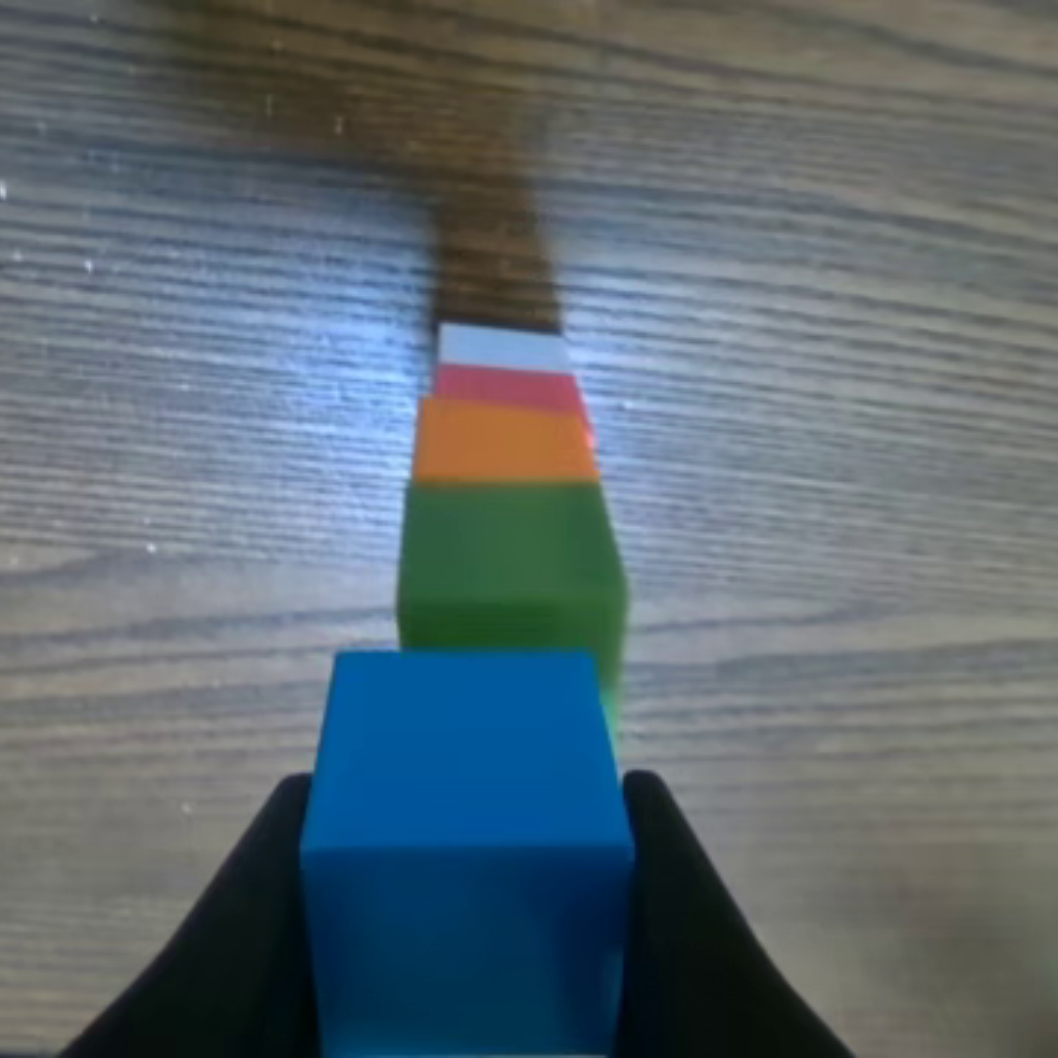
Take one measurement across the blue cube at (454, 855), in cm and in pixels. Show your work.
Real size ≈ 2.7 cm
Edges: (301, 855), (633, 855)
Size in the image = 633 - 301 = 332 px
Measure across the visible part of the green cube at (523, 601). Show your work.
Real size ≈ 2.6 cm
Edges: (397, 591), (623, 610)
Size in the image = √((623 - 397)² + (610 - 591)²) = 227 px
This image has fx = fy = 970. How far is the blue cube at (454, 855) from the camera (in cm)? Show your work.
Depth = focal length × real size / size in the image = 970 × 2.7 / 332 = 7.9 cm
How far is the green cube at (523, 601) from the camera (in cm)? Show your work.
Depth = focal length × real size / size in the image = 970 × 2.6 / 227 = 11.1 cm
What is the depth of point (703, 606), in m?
0.230
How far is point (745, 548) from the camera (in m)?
0.222
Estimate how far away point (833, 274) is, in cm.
19.1
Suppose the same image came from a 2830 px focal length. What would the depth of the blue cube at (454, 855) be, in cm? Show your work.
Depth = focal length × real size / size in the image = 2830 × 2.7 / 332 = 23.0 cm
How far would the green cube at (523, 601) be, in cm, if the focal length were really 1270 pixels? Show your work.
Depth = focal length × real size / size in the image = 1270 × 2.6 / 227 = 14.5 cm
